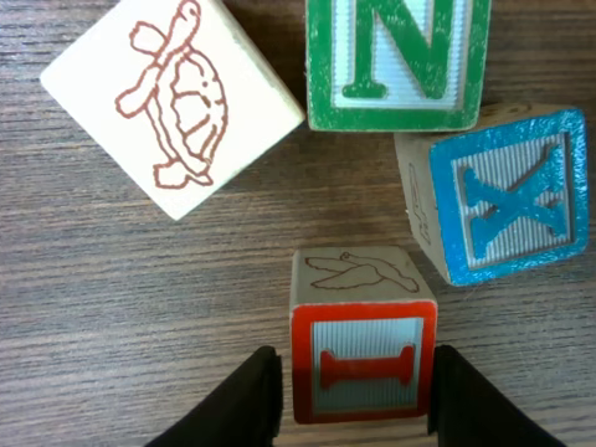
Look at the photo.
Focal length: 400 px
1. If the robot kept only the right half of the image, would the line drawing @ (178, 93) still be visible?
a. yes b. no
b. no
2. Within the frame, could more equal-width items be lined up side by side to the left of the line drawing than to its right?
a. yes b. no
b. no
